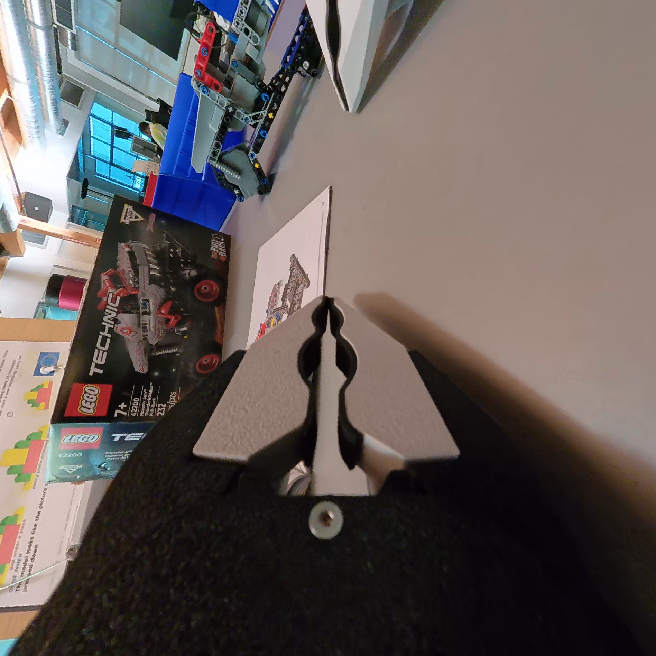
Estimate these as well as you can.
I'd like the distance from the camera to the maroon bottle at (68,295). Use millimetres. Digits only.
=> 473
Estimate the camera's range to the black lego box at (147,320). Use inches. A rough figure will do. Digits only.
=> 12
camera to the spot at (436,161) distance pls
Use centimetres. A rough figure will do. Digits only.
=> 13
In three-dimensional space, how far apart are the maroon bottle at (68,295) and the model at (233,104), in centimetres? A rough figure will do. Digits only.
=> 44
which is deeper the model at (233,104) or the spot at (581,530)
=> model at (233,104)
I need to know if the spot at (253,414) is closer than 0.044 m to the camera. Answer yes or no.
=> No.
